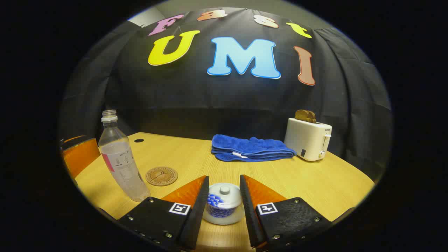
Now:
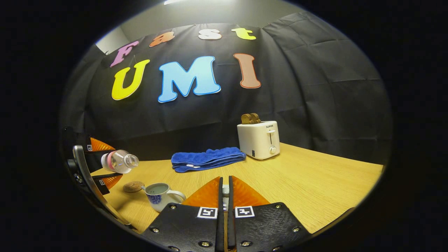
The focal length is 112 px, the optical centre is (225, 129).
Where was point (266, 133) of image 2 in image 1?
[323, 135]
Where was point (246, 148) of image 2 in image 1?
[295, 146]
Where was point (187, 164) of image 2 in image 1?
[233, 152]
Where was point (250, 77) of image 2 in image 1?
[307, 73]
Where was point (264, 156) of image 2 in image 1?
[312, 158]
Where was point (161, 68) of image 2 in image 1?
[213, 40]
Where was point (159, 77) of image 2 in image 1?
[211, 48]
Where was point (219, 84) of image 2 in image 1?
[279, 71]
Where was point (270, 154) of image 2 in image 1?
[318, 157]
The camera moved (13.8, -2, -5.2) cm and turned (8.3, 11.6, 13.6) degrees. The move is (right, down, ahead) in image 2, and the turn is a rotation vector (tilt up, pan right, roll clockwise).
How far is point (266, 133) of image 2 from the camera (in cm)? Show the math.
Match in image 1: (323, 135)
Lens distortion: too large to triangulate
Estimated depth ≈ 41.7 cm
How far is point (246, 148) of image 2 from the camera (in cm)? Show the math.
Match in image 1: (295, 146)
Lens distortion: too large to triangulate
Estimated depth ≈ 52.1 cm
